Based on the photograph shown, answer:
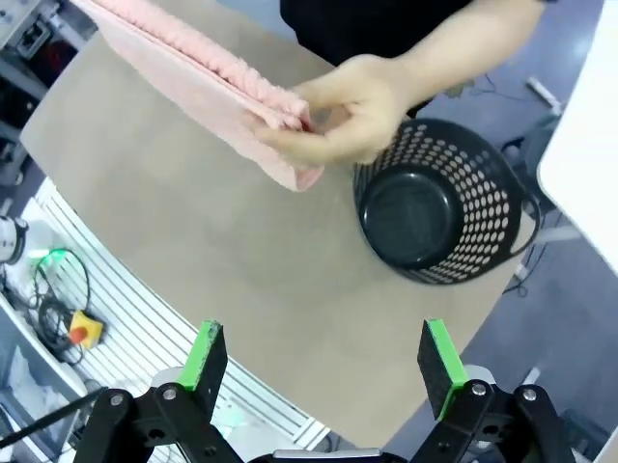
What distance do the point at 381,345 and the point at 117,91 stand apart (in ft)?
2.707

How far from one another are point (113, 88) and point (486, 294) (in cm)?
96.6

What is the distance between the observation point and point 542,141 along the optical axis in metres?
1.145

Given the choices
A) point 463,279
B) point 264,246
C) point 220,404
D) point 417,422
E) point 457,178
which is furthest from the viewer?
point 417,422

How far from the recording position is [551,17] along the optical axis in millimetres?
1651

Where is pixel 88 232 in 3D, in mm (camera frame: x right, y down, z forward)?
(-606, -13, 820)

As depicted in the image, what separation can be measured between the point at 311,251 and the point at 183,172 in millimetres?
307

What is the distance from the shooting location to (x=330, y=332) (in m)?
0.645

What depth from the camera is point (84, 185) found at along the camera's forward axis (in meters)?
0.682

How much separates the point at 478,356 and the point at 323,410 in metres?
1.191

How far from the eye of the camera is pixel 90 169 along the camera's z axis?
0.685 meters

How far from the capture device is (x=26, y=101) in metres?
1.529

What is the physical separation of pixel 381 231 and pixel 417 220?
7.5cm

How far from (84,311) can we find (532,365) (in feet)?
6.386

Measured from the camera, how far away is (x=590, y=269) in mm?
1501

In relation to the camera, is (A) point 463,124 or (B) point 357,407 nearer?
(B) point 357,407

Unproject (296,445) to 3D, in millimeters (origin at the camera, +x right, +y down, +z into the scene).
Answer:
(-34, 513, 759)

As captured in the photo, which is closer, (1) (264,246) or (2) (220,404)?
(1) (264,246)

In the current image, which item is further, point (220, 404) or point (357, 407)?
point (220, 404)

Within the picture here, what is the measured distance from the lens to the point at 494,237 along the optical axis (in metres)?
0.501

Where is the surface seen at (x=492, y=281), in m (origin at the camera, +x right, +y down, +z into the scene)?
(0.372, 0.089, 0.645)

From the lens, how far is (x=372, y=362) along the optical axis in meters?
0.639

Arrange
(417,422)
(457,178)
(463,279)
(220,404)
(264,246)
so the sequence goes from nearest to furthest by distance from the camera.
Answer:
(463,279) < (457,178) < (264,246) < (220,404) < (417,422)
